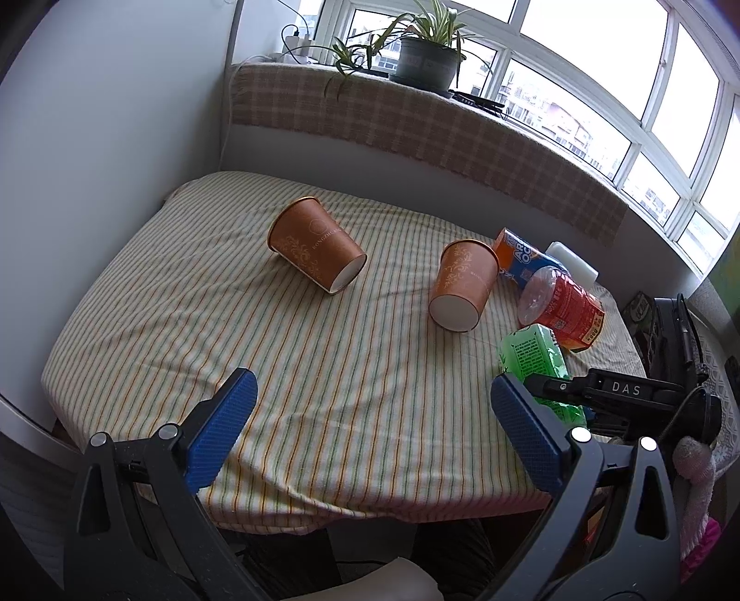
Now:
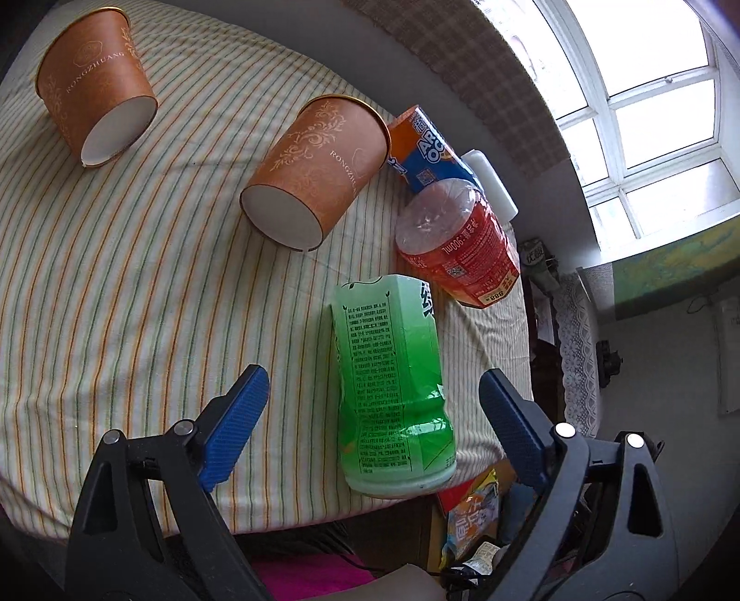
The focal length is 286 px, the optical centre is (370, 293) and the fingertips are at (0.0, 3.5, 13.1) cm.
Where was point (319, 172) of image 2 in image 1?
[469, 284]
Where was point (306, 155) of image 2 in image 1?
[460, 277]
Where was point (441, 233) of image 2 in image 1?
[543, 304]
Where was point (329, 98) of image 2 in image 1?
[457, 243]
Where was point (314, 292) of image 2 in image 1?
[478, 356]
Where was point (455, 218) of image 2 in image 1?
[548, 291]
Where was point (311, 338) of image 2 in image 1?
[482, 380]
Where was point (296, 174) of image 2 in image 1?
[459, 287]
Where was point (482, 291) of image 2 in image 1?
[582, 334]
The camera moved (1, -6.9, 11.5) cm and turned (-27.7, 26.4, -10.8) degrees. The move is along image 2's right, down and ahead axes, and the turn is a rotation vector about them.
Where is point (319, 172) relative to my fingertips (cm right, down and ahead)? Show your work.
Match in image 1: (469, 284)
Lens distortion: too large to triangulate
Depth by eye: about 12.8 cm
Right of the camera: about -2.5 cm
Down from the camera: about -5.9 cm
Offset = (right, down, depth) - fingertips = (-2.5, -5.9, 12.8) - (0.0, 3.5, 13.1) = (-2.5, -9.4, -0.3) cm
Between the fingers? no
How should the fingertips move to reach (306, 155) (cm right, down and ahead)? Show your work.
Match in image 1: (460, 277)
Lens distortion: too large to triangulate
Depth by eye: about 12.6 cm
Right of the camera: about -3.1 cm
Down from the camera: about -6.8 cm
Offset = (right, down, depth) - fingertips = (-3.1, -6.8, 12.6) - (0.0, 3.5, 13.1) = (-3.1, -10.3, -0.5) cm
Between the fingers? no
